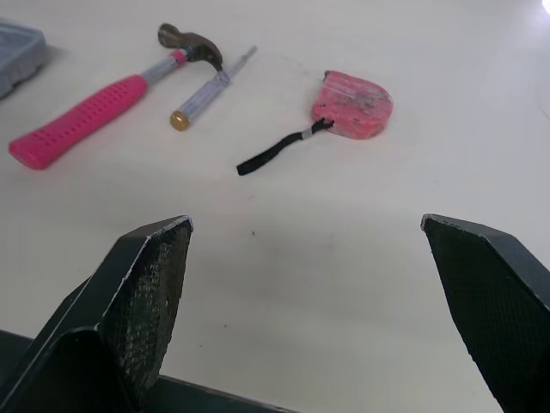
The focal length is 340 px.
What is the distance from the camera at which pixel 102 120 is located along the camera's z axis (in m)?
0.227

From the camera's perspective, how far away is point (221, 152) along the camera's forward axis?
220 millimetres

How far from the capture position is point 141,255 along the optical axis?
6.8 centimetres

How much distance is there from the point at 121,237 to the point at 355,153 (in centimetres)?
18.4

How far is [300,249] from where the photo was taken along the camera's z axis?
0.178 meters

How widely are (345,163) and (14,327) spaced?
0.642 feet

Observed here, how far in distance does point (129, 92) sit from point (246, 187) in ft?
0.380

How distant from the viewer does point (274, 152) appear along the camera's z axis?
0.223 metres

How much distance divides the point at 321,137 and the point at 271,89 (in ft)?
0.198

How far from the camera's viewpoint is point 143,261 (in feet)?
0.224

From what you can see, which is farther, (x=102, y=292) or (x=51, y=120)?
(x=51, y=120)

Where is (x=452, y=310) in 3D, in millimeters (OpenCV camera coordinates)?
(46, 27, 86)

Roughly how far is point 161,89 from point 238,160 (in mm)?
95

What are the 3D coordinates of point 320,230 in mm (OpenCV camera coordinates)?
(26, 14, 187)

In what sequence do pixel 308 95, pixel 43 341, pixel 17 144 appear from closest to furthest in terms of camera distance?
1. pixel 43 341
2. pixel 17 144
3. pixel 308 95

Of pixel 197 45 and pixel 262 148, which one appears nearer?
pixel 262 148

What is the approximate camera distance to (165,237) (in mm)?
80

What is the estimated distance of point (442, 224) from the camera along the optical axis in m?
0.090

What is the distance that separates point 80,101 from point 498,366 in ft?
0.900

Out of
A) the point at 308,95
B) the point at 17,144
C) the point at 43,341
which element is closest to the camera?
the point at 43,341

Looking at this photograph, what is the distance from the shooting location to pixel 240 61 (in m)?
0.287

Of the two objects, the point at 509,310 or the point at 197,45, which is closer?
the point at 509,310

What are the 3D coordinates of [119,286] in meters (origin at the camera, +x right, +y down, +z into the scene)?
(-0.028, 0.015, 0.060)
